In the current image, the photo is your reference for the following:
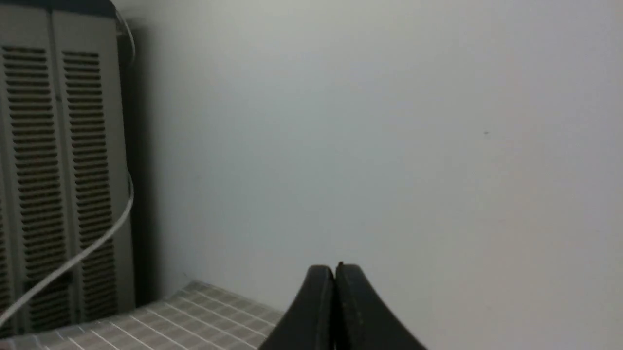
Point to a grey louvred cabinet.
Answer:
(54, 170)

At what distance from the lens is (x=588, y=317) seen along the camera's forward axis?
0.47 metres

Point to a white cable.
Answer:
[83,253]

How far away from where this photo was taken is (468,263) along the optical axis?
550 mm

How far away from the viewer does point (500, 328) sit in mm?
85
